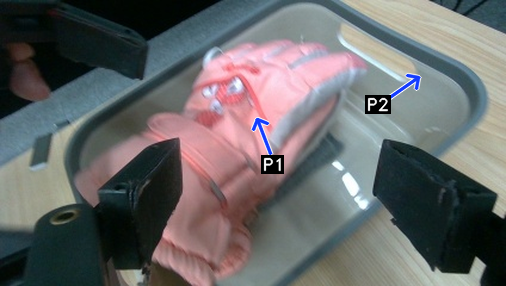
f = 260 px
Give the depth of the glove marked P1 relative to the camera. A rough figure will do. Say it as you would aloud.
One hundred fifty-six millimetres.
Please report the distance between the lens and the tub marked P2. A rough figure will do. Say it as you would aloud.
Two hundred two millimetres.
